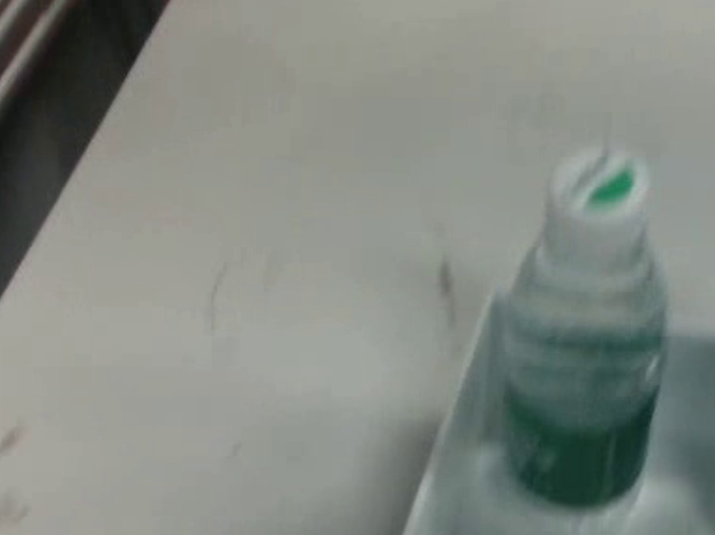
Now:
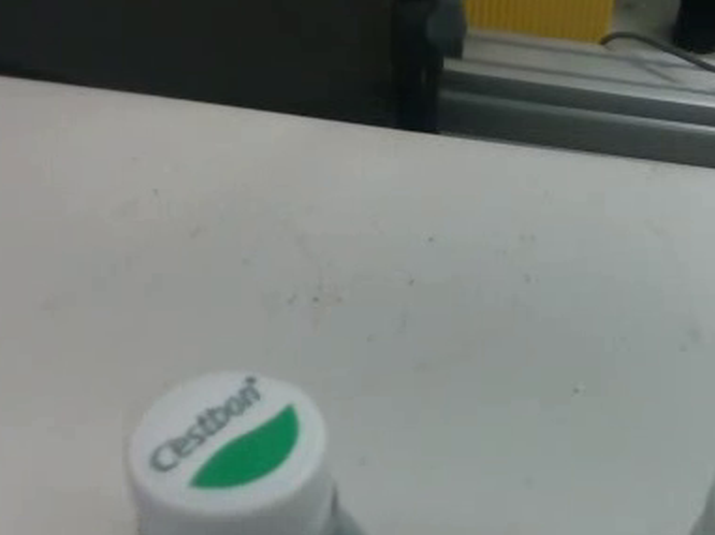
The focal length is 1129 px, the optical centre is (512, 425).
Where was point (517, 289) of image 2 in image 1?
[690, 104]
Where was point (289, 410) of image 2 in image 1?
[628, 165]
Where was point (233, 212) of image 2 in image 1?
[468, 47]
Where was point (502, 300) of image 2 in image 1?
[679, 113]
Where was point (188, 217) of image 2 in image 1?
[436, 52]
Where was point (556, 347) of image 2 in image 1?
out of view
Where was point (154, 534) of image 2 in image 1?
[559, 236]
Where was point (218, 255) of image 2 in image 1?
[462, 81]
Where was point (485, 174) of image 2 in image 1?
[661, 10]
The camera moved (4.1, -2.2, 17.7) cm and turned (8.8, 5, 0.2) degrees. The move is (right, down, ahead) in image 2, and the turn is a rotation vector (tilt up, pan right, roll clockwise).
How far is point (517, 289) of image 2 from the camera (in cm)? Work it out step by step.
Same point in image 1: (690, 104)
Lens distortion: small
Without the rotation = (690, 104) rotated by (-8.8, -5, -0.2) degrees = (585, 287)
Parallax in x = 585 − 517 = 68 px
Pixels from centre = 585 − 512 = 73 px
Depth = (focal length × move right − pixels from centre × move ahead) ÷ parallax = (1129 × 4.1 − 73 × 17.7) ÷ 68 = (4628.9 − 1292.1) ÷ 68 = 3336.8 ÷ 68 = 49.1 cm
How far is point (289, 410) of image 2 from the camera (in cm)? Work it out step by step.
Same point in image 1: (628, 165)
Lens distortion: small
Without the rotation = (628, 165) rotated by (-8.8, -5, -0.2) degrees = (527, 343)
Parallax in x = 527 − 289 = 238 px
Pixels from centre = 527 − 512 = 15 px
Depth = (focal length × move right − pixels from centre × move ahead) ÷ parallax = (1129 × 4.1 − 15 × 17.7) ÷ 238 = (4628.9 − 265.5) ÷ 238 = 4363.4 ÷ 238 = 18.3 cm
